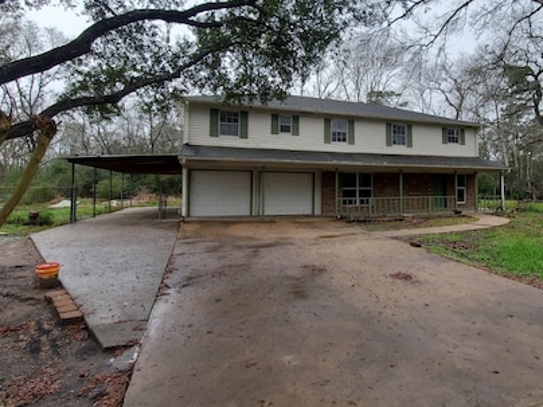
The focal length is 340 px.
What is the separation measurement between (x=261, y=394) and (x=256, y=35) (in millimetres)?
7526

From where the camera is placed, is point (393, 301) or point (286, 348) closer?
point (286, 348)

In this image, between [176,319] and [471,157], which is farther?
[471,157]

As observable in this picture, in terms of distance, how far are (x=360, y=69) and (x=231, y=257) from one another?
20710 mm

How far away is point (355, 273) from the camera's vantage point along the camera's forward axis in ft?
19.3

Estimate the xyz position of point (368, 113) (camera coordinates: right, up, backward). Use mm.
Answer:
(4633, 4266, -15146)

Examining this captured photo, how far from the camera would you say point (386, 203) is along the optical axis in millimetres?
14715

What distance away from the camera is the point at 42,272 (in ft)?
19.5

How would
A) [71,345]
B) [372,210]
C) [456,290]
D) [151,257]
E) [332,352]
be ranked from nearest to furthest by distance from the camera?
1. [332,352]
2. [71,345]
3. [456,290]
4. [151,257]
5. [372,210]

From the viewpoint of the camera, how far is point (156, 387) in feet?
9.76

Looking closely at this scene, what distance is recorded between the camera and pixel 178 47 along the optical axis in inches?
342

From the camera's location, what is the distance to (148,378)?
3131 mm

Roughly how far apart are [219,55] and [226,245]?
4.75 metres

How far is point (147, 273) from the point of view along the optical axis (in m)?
6.57

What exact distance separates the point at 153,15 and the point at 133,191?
24486 mm

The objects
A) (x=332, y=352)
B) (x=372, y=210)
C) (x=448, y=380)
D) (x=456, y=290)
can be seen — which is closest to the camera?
(x=448, y=380)

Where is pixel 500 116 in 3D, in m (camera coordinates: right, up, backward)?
(17.40, 6.61, -22.69)

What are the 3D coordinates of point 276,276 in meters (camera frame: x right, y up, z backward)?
(0.15, -1.16, -5.96)

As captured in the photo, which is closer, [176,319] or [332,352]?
[332,352]

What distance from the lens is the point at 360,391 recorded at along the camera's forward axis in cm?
263

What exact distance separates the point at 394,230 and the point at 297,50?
640cm

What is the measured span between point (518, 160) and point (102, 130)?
121ft

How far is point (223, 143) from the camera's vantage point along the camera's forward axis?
13851 millimetres
